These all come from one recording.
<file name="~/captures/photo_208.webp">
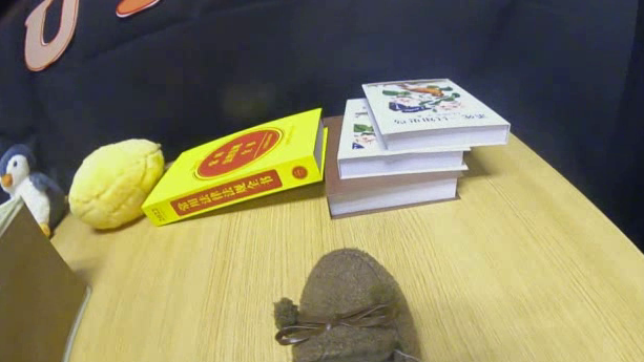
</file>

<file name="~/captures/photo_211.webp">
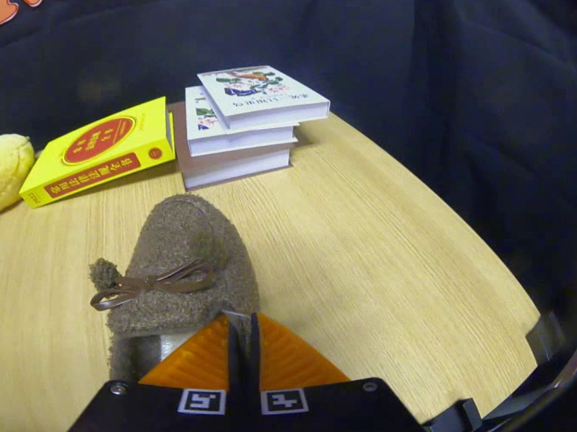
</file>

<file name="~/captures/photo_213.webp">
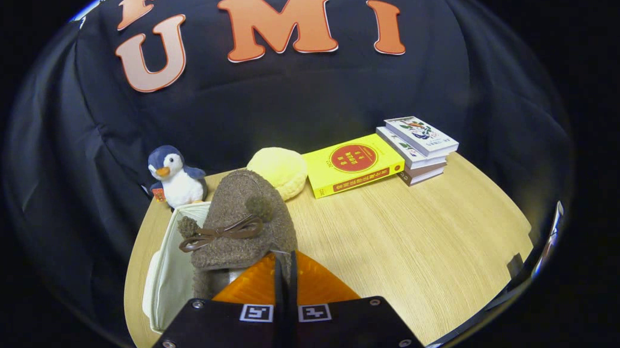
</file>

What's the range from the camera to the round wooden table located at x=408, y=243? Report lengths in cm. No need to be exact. 37 centimetres
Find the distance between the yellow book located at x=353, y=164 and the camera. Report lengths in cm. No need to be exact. 54 centimetres
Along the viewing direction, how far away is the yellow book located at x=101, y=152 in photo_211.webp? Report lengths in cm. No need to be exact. 33 centimetres
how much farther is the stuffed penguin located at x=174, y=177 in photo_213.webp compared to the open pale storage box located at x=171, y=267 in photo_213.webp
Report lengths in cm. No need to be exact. 24 centimetres
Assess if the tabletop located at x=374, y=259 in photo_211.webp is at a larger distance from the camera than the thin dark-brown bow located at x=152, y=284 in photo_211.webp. Yes
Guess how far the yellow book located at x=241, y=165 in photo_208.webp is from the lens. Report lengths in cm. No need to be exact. 45 centimetres
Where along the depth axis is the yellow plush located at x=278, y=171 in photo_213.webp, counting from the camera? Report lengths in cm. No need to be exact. 45 centimetres
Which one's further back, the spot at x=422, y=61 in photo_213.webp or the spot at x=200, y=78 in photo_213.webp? The spot at x=422, y=61 in photo_213.webp
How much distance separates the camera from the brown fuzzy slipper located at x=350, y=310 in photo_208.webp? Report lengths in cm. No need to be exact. 20 centimetres
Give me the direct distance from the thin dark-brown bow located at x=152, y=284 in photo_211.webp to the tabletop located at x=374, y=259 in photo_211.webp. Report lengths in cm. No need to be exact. 23 centimetres
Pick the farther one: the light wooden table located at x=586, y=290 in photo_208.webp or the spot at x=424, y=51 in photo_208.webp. The spot at x=424, y=51 in photo_208.webp
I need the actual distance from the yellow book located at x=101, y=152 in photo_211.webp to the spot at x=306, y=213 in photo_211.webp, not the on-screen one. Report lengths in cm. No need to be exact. 30 centimetres
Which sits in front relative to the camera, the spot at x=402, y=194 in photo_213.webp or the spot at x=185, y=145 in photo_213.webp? The spot at x=402, y=194 in photo_213.webp
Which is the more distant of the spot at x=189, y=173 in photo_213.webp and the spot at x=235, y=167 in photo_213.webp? The spot at x=235, y=167 in photo_213.webp
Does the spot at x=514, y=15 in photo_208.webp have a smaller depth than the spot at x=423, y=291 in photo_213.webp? No
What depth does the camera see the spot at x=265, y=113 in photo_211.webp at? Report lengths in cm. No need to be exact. 36 centimetres
